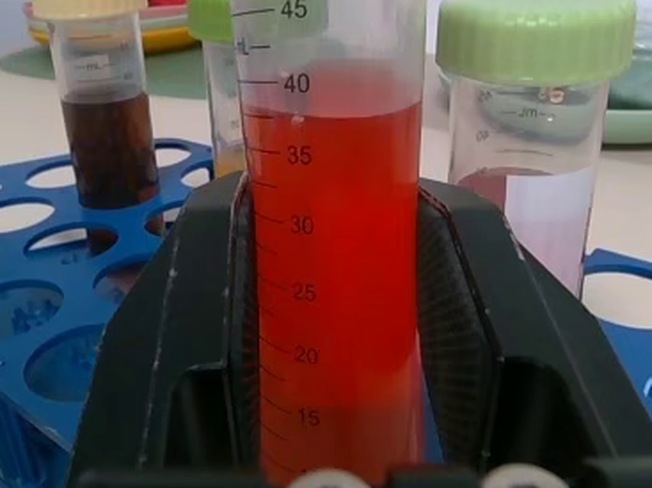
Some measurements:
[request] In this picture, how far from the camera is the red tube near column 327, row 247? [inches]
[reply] ~3.7 inches.
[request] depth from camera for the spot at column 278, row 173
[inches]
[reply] ~3.6 inches.
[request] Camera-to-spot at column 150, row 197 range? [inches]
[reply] ~8.8 inches.
